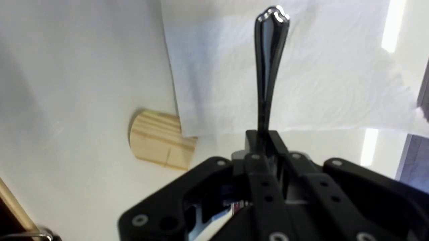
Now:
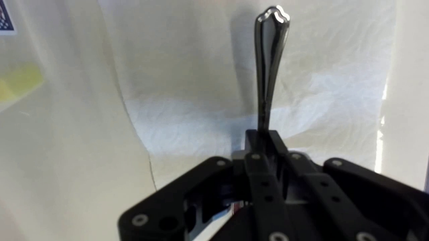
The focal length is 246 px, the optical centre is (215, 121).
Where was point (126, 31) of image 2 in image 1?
out of view
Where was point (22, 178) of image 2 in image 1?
[33, 19]
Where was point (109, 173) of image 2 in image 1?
[120, 15]
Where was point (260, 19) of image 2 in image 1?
moved
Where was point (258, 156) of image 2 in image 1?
on the gripper
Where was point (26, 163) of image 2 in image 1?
[37, 0]
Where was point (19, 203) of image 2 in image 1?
[29, 50]
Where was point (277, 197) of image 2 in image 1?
on the gripper
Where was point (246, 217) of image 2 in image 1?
on the gripper
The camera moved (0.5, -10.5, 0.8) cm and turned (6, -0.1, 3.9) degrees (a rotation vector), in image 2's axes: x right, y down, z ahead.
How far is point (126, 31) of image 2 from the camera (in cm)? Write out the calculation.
In image 1: out of view, so can't triangulate
Depth ≈ 16.1 cm
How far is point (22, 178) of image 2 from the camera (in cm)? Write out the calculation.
In image 1: (33, 19)
Lens distortion: small
With the camera's turn undone = (33, 19) rotated by (-6, 0.1, -3.9) degrees = (34, 60)
Disparity in y = 60 - 178 = -118 px
Pixels from centre = 60 - 121 = -61 px
Depth = (focal length · move down - pixels from centre · move ahead) / disparity = (246 · (-10.5) - (-61) · 0.8) / (-118) = (-2583 - (-48.8)) / (-118) = -2534.2 / (-118) = 21.5 cm
